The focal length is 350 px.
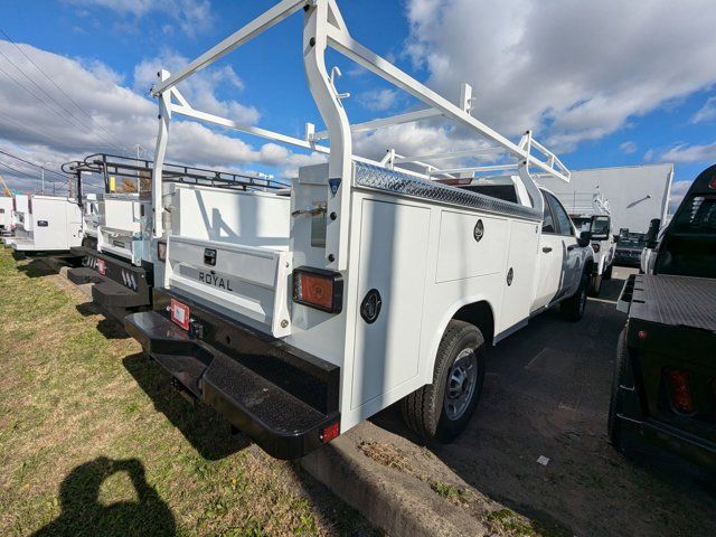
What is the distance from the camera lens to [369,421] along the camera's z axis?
2.81m

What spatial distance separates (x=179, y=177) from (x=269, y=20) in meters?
5.73

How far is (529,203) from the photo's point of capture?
3848 millimetres

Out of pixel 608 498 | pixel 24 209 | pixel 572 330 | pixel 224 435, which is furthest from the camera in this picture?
pixel 24 209

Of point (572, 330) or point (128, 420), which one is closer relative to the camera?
point (128, 420)

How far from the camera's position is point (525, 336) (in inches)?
205

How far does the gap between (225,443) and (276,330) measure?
132 cm

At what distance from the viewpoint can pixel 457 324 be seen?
8.09ft

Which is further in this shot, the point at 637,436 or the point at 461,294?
the point at 461,294

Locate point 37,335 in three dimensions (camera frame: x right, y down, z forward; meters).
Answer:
(-4.03, 0.84, 4.45)

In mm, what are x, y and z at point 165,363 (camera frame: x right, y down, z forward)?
(-1264, 619, 2314)

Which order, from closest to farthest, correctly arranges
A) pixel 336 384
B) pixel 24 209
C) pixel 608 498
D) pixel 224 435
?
pixel 336 384 < pixel 608 498 < pixel 224 435 < pixel 24 209

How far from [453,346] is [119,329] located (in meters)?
4.51

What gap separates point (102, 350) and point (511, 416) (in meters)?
4.38

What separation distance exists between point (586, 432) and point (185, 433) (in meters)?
3.14

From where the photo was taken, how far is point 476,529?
71.0 inches

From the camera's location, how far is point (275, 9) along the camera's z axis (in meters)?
1.80

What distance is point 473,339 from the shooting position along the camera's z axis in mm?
2592

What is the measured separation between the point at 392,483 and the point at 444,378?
703mm

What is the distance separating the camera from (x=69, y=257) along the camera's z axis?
7504mm

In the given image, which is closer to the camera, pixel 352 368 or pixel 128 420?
pixel 352 368

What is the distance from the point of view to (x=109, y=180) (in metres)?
6.66

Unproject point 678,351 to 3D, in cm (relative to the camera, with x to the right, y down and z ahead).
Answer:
(147, 38, 162)
